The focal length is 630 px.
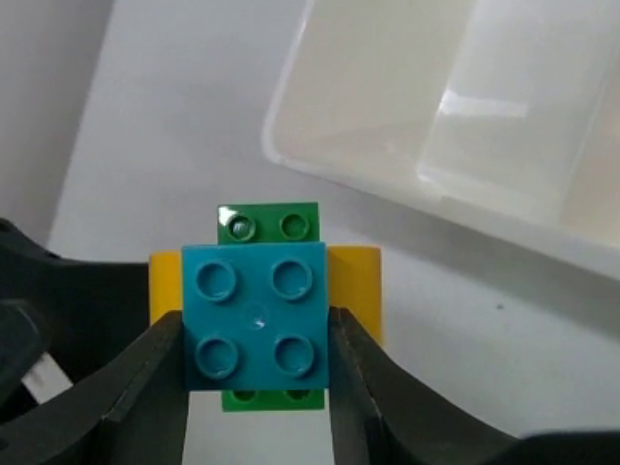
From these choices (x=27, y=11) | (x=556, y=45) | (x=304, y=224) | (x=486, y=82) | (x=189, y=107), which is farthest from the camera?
(x=27, y=11)

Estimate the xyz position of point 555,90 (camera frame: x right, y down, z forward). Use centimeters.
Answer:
(10.5, -6.1, 27.5)

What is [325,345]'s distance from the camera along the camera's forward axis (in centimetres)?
13.6

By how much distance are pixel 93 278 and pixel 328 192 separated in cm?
16.1

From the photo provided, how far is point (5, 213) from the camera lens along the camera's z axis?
64.4cm

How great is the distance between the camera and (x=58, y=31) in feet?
2.080

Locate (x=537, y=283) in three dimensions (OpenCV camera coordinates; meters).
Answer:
(0.095, 0.021, 0.267)

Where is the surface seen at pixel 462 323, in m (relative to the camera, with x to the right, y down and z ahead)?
(0.069, 0.041, 0.288)

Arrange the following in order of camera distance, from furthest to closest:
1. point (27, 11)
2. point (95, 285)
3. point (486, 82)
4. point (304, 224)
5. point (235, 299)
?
point (27, 11), point (486, 82), point (95, 285), point (304, 224), point (235, 299)

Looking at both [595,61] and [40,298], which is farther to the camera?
[595,61]

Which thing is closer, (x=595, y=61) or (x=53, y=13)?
(x=595, y=61)

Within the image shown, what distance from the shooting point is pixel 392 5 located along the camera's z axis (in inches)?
10.99

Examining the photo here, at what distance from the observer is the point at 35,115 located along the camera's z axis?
25.19 inches

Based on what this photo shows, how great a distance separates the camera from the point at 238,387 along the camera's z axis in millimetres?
135

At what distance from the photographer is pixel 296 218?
15.8 centimetres

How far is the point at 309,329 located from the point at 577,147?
177 mm

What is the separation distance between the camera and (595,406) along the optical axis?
24.3cm

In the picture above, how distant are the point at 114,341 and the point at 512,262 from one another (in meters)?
0.168

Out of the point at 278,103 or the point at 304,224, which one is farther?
the point at 278,103

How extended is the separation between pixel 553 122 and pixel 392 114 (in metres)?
0.070

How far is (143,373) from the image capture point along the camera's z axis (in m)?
0.101

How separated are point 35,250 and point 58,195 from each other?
45.8 centimetres

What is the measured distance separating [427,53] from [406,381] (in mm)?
232
